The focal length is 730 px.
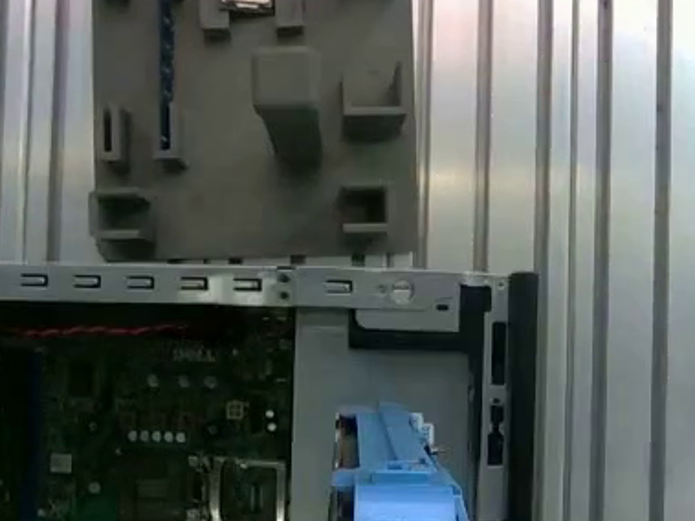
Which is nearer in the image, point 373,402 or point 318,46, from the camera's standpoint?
point 373,402

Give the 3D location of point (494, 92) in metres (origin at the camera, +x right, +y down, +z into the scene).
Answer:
(0.097, -0.111, 0.489)

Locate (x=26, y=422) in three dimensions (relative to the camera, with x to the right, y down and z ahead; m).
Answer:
(-0.195, 0.098, 0.434)

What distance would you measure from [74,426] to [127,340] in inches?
2.50

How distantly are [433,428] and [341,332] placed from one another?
0.188 ft

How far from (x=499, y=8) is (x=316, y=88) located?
213mm

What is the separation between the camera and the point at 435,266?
18.84 inches

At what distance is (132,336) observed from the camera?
0.45 metres

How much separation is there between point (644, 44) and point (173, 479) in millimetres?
418

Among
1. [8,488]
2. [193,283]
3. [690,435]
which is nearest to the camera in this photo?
[193,283]

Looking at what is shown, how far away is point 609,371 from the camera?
1.558 ft

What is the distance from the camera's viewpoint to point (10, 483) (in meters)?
0.41

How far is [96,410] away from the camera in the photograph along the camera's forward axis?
1.470 ft

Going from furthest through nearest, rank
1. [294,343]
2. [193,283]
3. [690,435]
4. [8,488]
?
[690,435] → [8,488] → [294,343] → [193,283]

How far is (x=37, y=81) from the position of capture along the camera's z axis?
48.5cm

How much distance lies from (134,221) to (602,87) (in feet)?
1.04

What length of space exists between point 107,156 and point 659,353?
1.231 ft

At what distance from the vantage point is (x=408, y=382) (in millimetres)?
314

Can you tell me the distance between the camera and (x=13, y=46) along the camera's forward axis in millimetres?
487

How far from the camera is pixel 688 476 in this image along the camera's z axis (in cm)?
47.0

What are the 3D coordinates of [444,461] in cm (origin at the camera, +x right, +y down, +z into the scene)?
(4.2, 8.7, 31.0)

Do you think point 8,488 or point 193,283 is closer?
point 193,283

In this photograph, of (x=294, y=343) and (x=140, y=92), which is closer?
(x=294, y=343)
